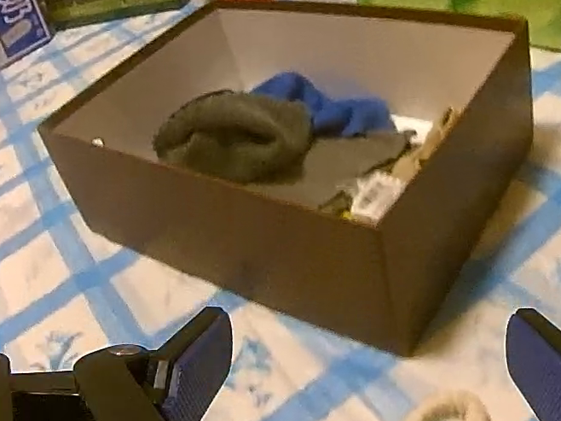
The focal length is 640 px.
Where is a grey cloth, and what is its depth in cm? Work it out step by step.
Pixel: (240, 137)
Opposite edges: (163, 124), (307, 149)
Size in pixels = √((307 - 163)² + (149 - 124)²) = 146 px
Real size ≈ 12.0 cm
Distance from the camera = focal length × real size / size in pixels = 640 × 12.0 / 146 = 52.6 cm
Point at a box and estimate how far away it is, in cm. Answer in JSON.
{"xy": [373, 283], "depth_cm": 35.5}
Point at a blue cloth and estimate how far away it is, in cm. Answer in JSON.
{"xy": [359, 114], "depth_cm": 57.5}
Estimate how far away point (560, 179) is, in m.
0.495
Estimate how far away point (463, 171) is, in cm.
40.8
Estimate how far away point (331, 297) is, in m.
0.387
